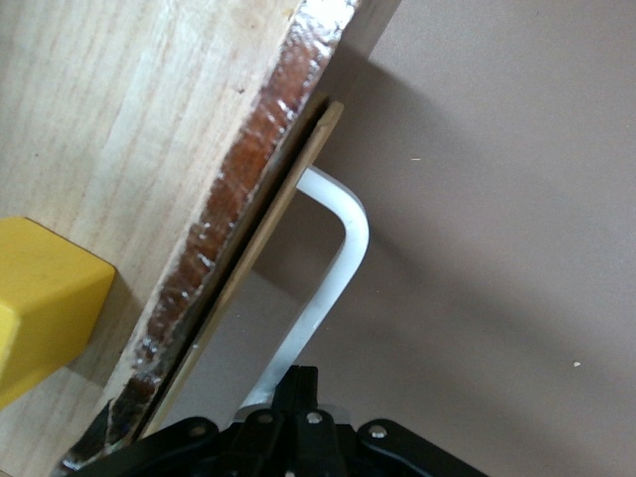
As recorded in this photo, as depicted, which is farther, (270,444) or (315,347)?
(315,347)

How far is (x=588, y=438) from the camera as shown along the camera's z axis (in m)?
0.29

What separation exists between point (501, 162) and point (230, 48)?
0.19 meters

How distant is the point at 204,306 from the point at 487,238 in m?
0.21

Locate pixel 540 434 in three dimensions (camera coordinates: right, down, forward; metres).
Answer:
(0.167, 0.147, 0.291)

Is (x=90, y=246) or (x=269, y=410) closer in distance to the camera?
(x=269, y=410)

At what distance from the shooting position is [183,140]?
15.6 centimetres

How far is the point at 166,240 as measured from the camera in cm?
16.5

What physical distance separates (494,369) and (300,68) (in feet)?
0.88

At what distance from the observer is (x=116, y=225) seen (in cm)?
16.7

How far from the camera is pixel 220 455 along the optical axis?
96 millimetres

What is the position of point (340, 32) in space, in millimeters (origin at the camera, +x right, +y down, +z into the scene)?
(5, -51, 93)

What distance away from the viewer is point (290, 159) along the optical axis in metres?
0.12

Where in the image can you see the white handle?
(332, 268)

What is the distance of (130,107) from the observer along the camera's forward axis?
0.511 ft

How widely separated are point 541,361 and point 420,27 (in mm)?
244

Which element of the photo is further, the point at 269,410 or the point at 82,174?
the point at 82,174

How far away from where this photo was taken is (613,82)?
230 millimetres
